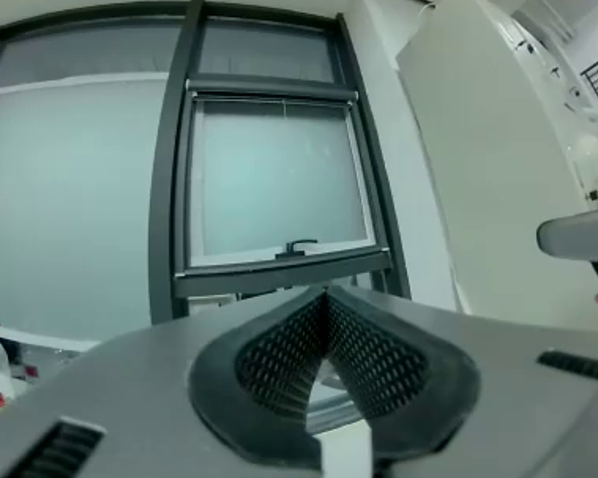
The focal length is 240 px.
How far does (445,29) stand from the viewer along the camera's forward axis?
0.49 meters

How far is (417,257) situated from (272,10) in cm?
163.0

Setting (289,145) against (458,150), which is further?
(289,145)

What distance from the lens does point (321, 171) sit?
3.434 ft

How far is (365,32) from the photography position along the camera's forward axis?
0.93 metres

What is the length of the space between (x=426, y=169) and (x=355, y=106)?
1.818 feet

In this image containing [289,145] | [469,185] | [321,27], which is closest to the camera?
[469,185]

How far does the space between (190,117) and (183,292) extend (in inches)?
26.71

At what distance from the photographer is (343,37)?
3.629 ft

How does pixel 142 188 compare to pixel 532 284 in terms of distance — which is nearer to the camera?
pixel 532 284

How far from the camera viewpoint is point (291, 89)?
0.95m

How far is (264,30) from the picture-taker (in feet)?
3.76

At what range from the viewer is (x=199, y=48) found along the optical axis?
1016 millimetres

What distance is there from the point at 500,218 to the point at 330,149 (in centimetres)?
79.0

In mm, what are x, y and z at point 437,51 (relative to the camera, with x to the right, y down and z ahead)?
(471, -614, 557)

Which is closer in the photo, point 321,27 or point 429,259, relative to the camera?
point 429,259

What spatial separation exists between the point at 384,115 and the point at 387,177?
28.9cm

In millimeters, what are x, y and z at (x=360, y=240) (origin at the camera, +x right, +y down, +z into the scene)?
(271, 12, 1047)

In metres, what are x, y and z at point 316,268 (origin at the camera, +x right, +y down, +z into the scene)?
(0.065, 0.115, 0.925)

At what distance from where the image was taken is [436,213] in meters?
0.74

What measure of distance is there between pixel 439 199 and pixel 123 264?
1.15m

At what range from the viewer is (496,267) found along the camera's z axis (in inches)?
21.43

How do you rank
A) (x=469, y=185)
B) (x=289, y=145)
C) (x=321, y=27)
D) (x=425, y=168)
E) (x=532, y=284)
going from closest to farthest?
(x=532, y=284) < (x=469, y=185) < (x=425, y=168) < (x=289, y=145) < (x=321, y=27)
